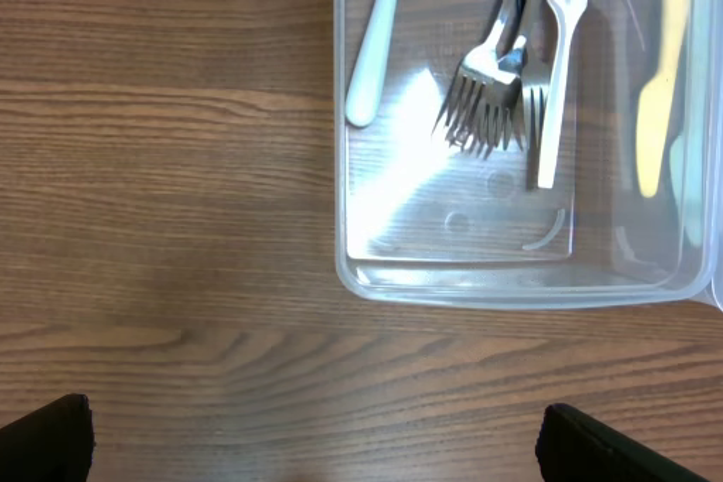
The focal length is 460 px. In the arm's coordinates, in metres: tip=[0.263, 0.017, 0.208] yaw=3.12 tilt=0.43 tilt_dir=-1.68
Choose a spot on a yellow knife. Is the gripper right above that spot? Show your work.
Yellow knife: at (657, 98)
Spot straight below the gripper: (304, 296)
Error right in the picture ≈ 0.240 m
Error up in the picture ≈ 0.136 m
Picture right, in the arm's axes = (cos(yaw), sin(yaw)) = (cos(3.12), sin(3.12)) = (-1.000, 0.022)
Picture up, in the arm's axes = (-sin(yaw), cos(yaw)) = (-0.022, -1.000)
Move = error right · picture right + error up · picture up = 0.240 · (-1.000, 0.022) + 0.136 · (-0.022, -1.000) = (-0.243, -0.131) m
New position = tip + move = (0.263, 0.017) + (-0.243, -0.131) = (0.020, -0.114) m
Length of the move = √((-0.243)² + (-0.131)²) = 0.276 m
Lined up (within 0.02 m)? 0.276 ≥ 0.02, so no
